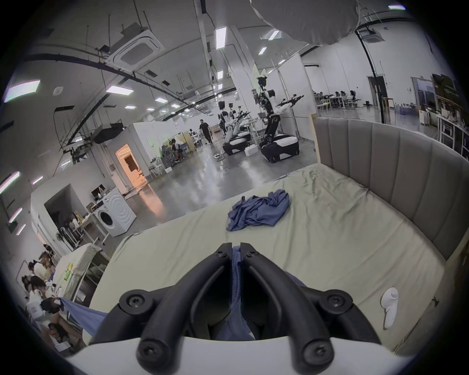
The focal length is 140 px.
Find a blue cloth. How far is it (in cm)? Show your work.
Pixel: (258, 210)
Edges: (228, 217), (288, 205)
Span in pixels = √((288 − 228)² + (217 − 205)²) = 61 px
True span ≈ 33.2 cm
Depth = focal length × true span / span in pixels = 140 × 33.2 / 61 = 76.2 cm
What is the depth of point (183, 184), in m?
3.347
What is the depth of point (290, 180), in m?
0.900
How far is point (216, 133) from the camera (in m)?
6.715
